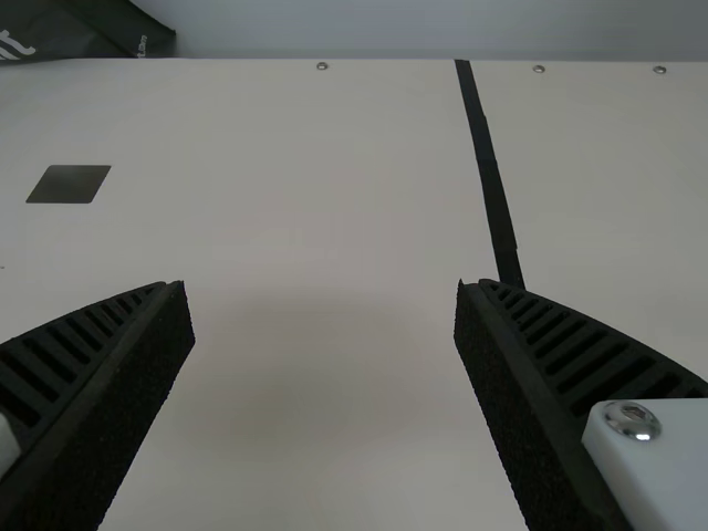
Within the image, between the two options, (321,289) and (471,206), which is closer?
(321,289)

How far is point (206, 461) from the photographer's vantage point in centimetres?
24.3

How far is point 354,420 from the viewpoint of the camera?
26.2 cm

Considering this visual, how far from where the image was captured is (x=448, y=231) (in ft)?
1.156

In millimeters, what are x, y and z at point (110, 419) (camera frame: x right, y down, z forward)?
(-48, 31, 85)

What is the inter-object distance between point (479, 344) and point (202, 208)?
29.6 centimetres

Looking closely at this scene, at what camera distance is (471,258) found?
0.338 m

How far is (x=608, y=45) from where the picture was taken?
1.796 ft

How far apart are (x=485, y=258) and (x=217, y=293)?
203mm

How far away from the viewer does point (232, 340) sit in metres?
0.288

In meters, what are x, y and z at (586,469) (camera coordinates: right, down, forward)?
(0.039, 0.034, 0.072)

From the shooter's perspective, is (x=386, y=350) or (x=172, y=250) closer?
(x=386, y=350)

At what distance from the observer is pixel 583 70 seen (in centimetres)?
51.1

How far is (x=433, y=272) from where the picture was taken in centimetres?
32.8

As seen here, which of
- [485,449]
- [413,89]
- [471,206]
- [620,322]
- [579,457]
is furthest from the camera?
[413,89]

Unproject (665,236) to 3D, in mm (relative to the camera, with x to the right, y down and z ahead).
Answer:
(261, -24, 361)

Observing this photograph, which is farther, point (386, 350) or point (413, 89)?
point (413, 89)

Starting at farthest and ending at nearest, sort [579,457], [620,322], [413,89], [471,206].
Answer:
[413,89] → [471,206] → [620,322] → [579,457]

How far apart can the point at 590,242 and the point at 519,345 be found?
296mm

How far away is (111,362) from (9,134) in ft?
1.450

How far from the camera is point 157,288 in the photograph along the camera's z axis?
0.120 metres

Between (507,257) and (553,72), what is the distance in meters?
0.297

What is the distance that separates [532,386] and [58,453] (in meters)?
0.087
